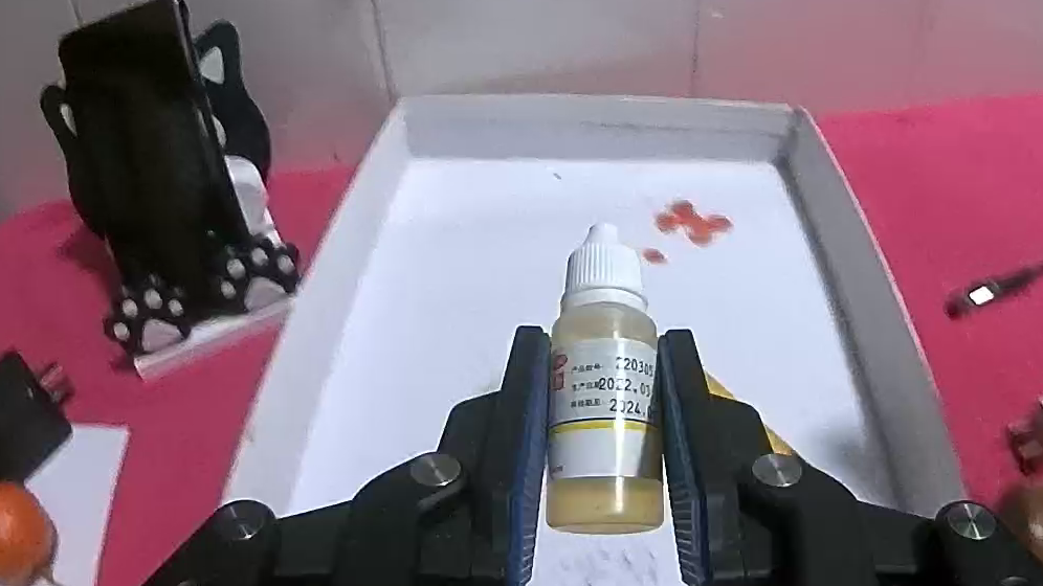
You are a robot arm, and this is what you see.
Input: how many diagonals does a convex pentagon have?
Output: A convex pentagon has five diagonals.
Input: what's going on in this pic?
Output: A black two-jaw gripper holds a small white-capped bottle over a white tray on a pink-covered surface, with a dark phone on a stand to the left.
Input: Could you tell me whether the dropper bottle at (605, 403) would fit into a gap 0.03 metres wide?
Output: yep
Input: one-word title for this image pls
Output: Grasping
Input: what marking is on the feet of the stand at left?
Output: light paw-pad shapes on black
